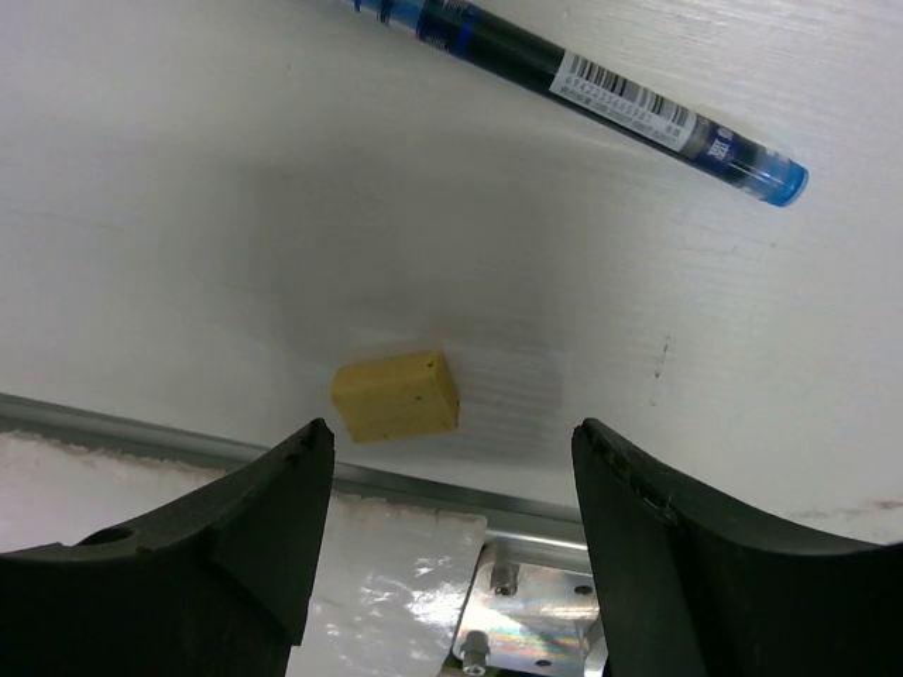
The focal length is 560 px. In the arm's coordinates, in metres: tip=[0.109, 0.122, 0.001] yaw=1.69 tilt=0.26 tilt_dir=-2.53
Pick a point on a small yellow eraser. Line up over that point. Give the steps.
Small yellow eraser: pixel (395, 395)
Spot straight below the gripper: (456, 398)
Gap right in the image ≈ -0.017 m
Gap up in the image ≈ 0.002 m
Image right, in the arm's axes = (cos(yaw), sin(yaw)) = (cos(1.69), sin(1.69)) = (-0.119, 0.993)
Image up, in the arm's axes = (-sin(yaw), cos(yaw)) = (-0.993, -0.119)
Move = gap right · image right + gap up · image up = -0.017 · (-0.119, 0.993) + 0.002 · (-0.993, -0.119) = (0.000, -0.017) m
New position = tip + move = (0.109, 0.122) + (0.000, -0.017) = (0.109, 0.105) m
Length of the move = √(0.000² + (-0.017)²) = 0.017 m
Lined up already (within 0.02 m)? 0.017 < 0.02, so yes
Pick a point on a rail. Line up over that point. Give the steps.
Rail: pixel (422, 487)
Spot straight below the gripper: (456, 398)
Gap right in the image ≈ -0.014 m
Gap up in the image ≈ -0.051 m
Image right, in the arm's axes = (cos(yaw), sin(yaw)) = (cos(1.69), sin(1.69)) = (-0.119, 0.993)
Image up, in the arm's axes = (-sin(yaw), cos(yaw)) = (-0.993, -0.119)
Move = gap right · image right + gap up · image up = -0.014 · (-0.119, 0.993) + (-0.051) · (-0.993, -0.119) = (0.052, -0.008) m
New position = tip + move = (0.109, 0.122) + (0.052, -0.008) = (0.161, 0.114) m
Length of the move = √(0.052² + (-0.008)²) = 0.053 m
Lined up already (within 0.02 m)? 0.053 ≥ 0.02, so no
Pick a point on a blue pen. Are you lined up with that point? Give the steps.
Blue pen: pixel (593, 85)
Spot straight below the gripper: (456, 398)
Gap right in the image ≈ 0.027 m
Gap up in the image ≈ 0.083 m
Image right, in the arm's axes = (cos(yaw), sin(yaw)) = (cos(1.69), sin(1.69)) = (-0.119, 0.993)
Image up, in the arm's axes = (-sin(yaw), cos(yaw)) = (-0.993, -0.119)
Move = gap right · image right + gap up · image up = 0.027 · (-0.119, 0.993) + 0.083 · (-0.993, -0.119) = (-0.086, 0.017) m
New position = tip + move = (0.109, 0.122) + (-0.086, 0.017) = (0.023, 0.139) m
Length of the move = √((-0.086)² + 0.017²) = 0.088 m
Lined up (within 0.02 m)? 0.088 ≥ 0.02, so no
